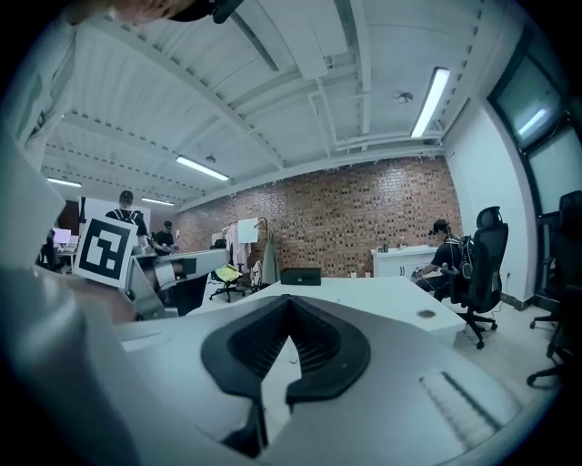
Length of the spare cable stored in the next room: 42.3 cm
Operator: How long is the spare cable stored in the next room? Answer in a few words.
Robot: 42.3 cm
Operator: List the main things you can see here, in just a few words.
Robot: Gripper, desks, office chairs, people, brick wall, ceiling lights, square marker
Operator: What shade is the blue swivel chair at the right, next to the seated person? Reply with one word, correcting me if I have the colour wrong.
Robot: Black
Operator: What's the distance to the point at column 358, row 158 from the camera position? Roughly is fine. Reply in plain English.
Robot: Roughly 2.2m.
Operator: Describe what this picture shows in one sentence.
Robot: A wide-angle view past a gripper shows an office-like room with white desks, black swivel chairs, several people and a brick-patterned wall.
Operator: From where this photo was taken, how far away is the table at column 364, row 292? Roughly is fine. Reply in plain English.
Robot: It's about 0.5m away.
